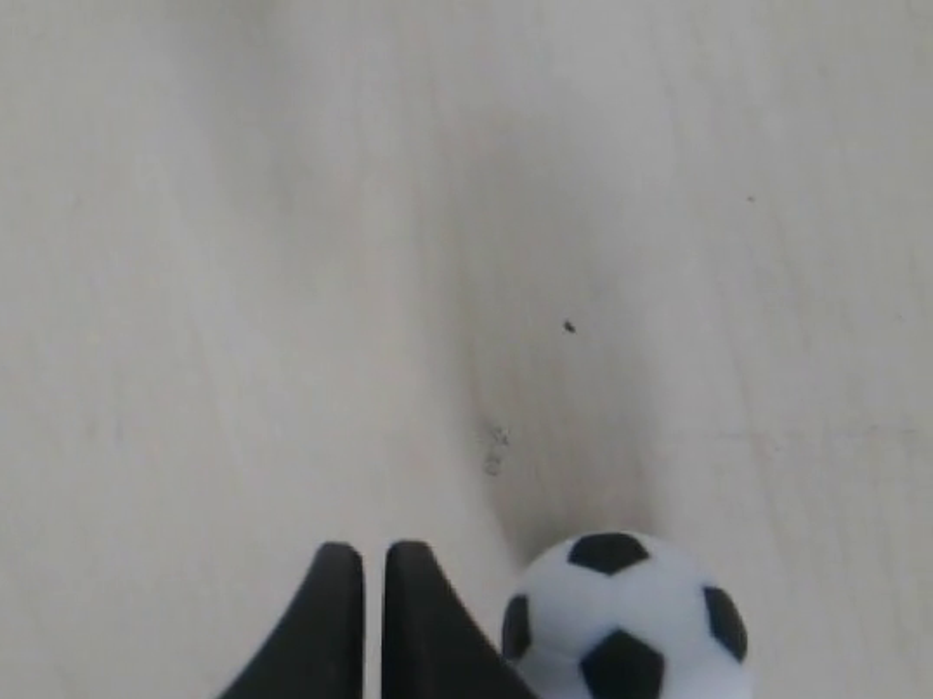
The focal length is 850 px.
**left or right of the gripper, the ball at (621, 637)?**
Pretty sure it's right.

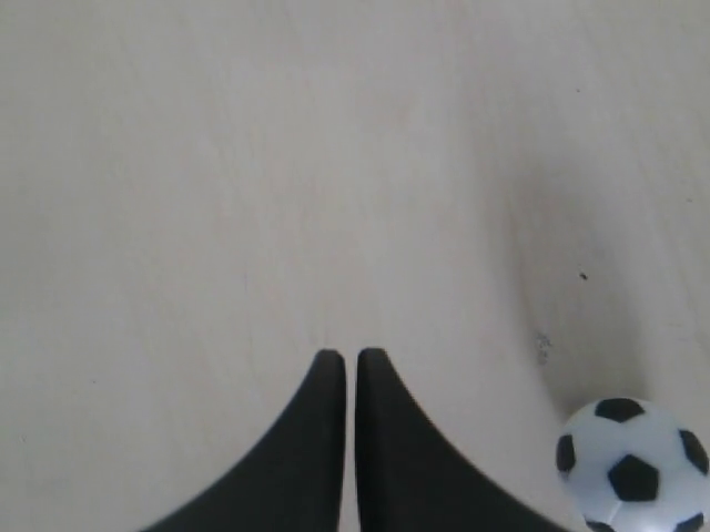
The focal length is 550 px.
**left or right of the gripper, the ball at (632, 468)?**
Pretty sure it's right.

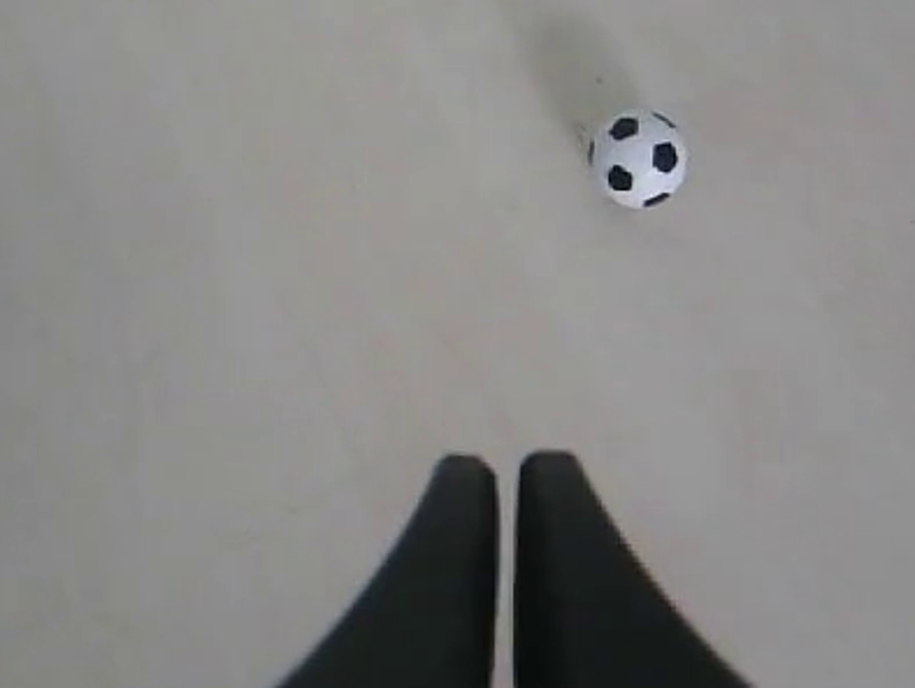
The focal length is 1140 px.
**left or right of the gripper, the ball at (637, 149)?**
Pretty sure it's right.

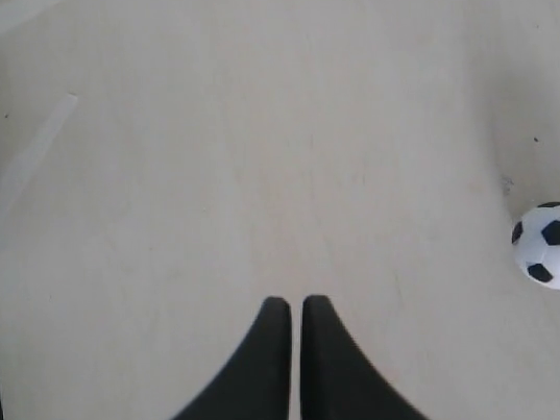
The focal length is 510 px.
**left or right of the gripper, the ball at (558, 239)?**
Pretty sure it's right.

